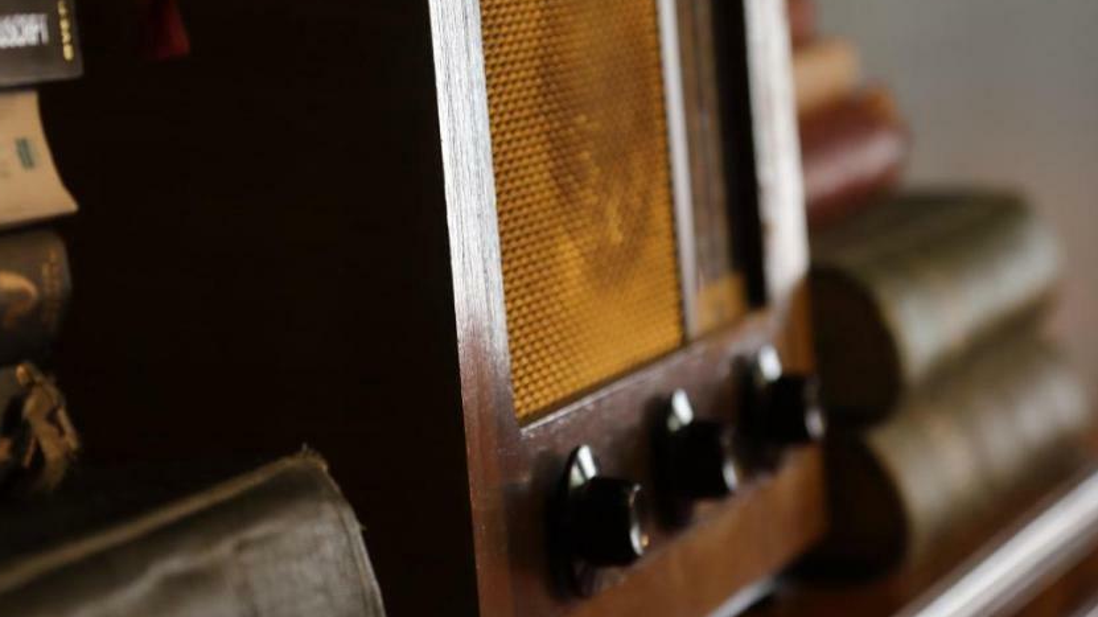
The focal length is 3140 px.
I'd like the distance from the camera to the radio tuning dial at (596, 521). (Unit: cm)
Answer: 106.4 cm or so.
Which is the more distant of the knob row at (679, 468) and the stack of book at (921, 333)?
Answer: The stack of book is deeper.
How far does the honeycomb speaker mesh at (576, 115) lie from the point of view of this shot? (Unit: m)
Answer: Its depth is about 1.115 m.
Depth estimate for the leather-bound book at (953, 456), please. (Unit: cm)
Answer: Close to 137.8 cm.
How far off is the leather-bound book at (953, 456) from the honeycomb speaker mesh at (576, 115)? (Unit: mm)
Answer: They're about 344 mm apart.
